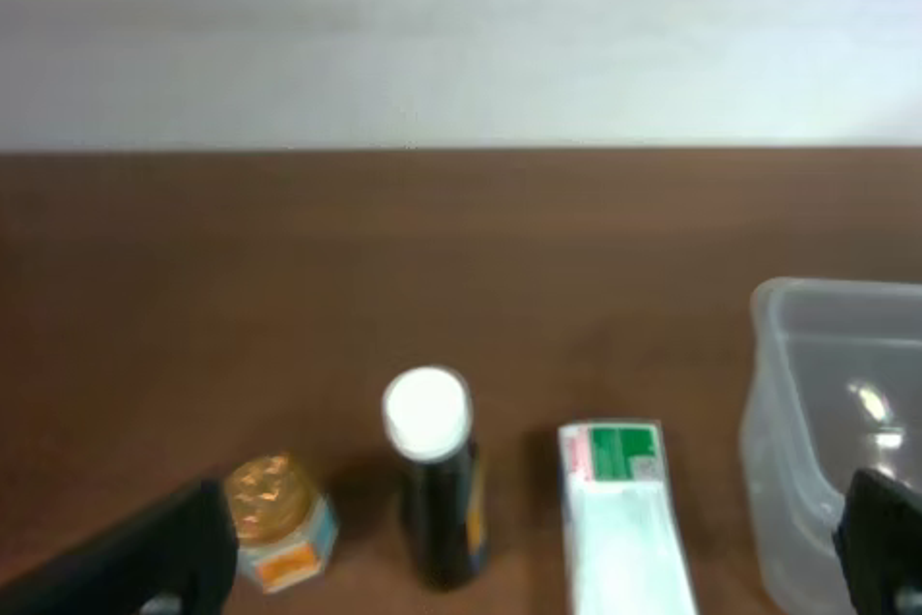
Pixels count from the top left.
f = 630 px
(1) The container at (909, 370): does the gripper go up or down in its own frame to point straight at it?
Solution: down
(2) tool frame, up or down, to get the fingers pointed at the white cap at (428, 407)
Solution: down
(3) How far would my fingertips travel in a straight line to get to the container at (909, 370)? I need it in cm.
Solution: 30.5
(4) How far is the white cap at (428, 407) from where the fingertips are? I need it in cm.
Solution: 14.4
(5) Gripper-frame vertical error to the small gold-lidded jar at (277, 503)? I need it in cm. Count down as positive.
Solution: 12.7
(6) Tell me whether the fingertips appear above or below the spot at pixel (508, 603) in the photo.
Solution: above
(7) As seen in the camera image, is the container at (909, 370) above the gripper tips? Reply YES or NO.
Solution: YES
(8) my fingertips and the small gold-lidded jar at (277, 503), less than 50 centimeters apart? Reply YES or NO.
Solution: YES
